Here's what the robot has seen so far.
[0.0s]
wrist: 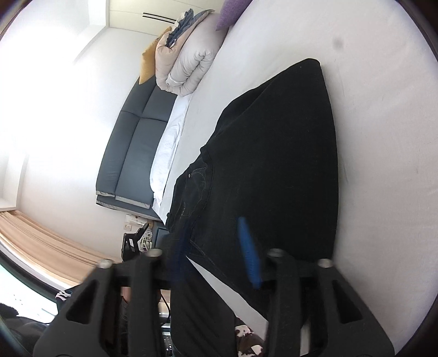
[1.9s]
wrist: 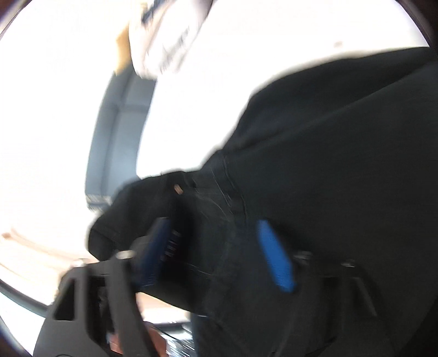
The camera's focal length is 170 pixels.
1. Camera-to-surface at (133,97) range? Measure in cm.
133.0 centimeters
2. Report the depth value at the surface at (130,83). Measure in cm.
131.7 centimeters
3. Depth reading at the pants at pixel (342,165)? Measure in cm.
7.7 centimeters
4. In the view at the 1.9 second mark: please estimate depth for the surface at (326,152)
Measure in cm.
8.6 centimeters
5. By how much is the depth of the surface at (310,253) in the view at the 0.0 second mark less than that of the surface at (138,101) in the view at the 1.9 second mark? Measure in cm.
124.3 centimeters
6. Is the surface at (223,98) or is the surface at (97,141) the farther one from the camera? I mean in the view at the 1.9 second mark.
The surface at (97,141)
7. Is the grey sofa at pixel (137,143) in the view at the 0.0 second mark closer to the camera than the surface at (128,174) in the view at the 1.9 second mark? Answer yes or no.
No
